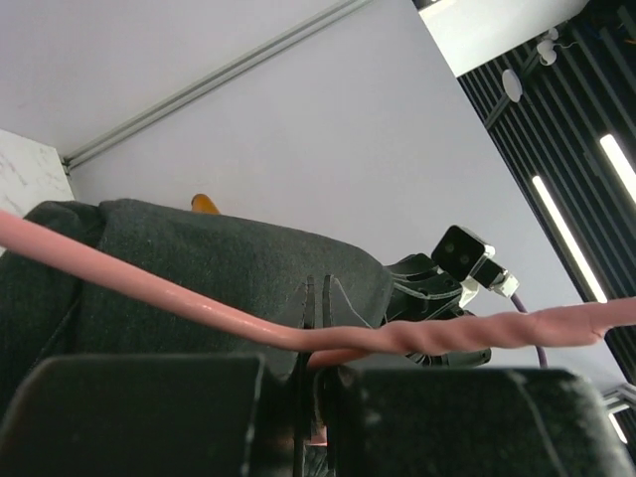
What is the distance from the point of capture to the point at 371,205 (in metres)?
0.876

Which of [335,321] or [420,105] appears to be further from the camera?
[420,105]

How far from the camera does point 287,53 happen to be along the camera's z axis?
3.049 feet

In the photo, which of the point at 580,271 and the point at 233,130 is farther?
the point at 580,271

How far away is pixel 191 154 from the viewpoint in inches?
37.67

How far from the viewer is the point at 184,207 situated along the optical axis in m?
0.951

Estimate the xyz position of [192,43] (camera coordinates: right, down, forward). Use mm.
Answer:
(-281, -421, 823)

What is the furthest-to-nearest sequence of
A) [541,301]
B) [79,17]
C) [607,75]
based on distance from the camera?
[607,75]
[541,301]
[79,17]

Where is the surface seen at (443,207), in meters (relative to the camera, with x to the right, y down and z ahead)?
(0.261, -0.072, 0.848)

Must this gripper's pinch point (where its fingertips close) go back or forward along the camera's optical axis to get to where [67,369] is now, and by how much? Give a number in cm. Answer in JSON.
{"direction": "back", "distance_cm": 11.5}

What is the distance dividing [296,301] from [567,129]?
2.843 metres

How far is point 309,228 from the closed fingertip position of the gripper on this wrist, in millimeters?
749

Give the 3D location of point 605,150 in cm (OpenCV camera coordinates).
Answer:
(156.7, -49.8, 213.8)

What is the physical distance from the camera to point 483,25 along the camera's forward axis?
1544mm

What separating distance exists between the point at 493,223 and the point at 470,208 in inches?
2.24

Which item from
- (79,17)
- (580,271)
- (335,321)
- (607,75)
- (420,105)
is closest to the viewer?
(335,321)

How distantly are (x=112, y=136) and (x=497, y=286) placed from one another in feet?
3.221

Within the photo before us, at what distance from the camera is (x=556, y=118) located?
95.64 inches

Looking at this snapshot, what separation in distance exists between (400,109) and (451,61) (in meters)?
1.057

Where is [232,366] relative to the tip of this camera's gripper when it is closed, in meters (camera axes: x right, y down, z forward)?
(-0.006, -0.008, -0.115)

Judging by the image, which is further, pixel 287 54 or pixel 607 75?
pixel 607 75

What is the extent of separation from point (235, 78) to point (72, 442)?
40.36 inches

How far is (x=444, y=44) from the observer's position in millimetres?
1537

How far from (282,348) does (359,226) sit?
31.50 inches

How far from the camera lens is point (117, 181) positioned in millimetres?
985

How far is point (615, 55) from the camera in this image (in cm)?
177.2

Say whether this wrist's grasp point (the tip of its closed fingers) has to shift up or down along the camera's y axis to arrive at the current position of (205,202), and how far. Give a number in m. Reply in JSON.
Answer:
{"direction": "up", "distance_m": 0.102}
